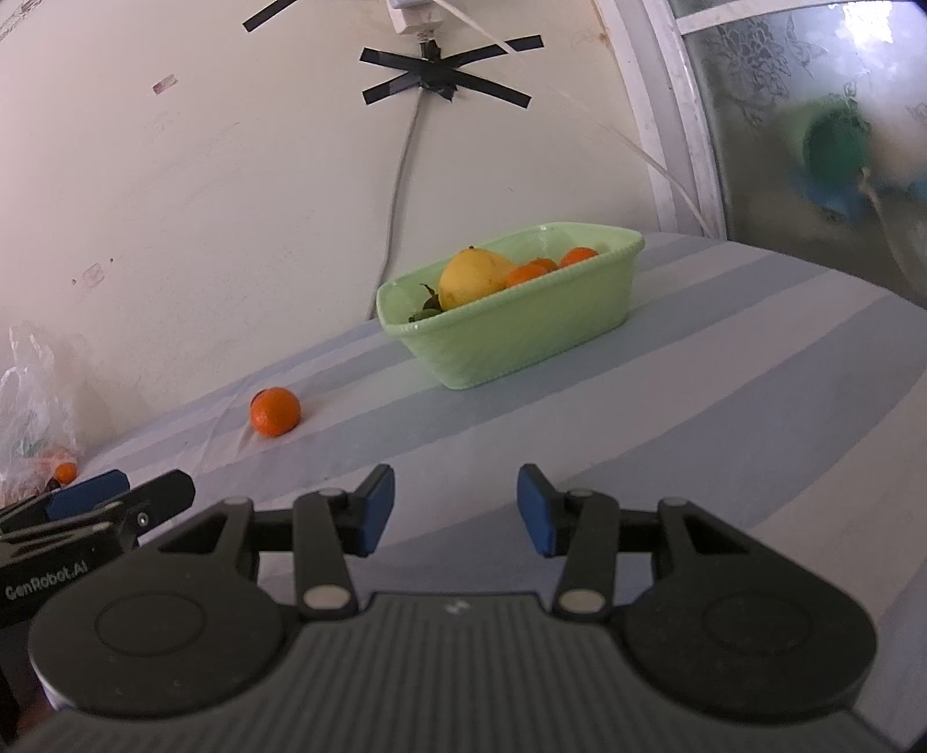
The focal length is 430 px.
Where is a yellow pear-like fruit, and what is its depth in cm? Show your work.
Position in the image: (474, 273)
Opposite edges: (438, 286), (509, 260)
Apparent size = √((509 - 438)² + (286 - 260)²) = 76 px
Real size ≈ 5.4 cm
Depth = focal length × real size / apparent size = 430 × 5.4 / 76 = 30.6 cm
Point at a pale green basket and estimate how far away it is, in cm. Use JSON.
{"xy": [481, 341], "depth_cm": 23.7}
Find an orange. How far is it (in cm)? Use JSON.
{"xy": [275, 409], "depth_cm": 28.2}
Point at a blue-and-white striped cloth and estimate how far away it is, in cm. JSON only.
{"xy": [761, 385], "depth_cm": 16.5}
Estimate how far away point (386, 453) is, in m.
0.229
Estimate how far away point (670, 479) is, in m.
0.147
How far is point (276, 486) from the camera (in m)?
0.234
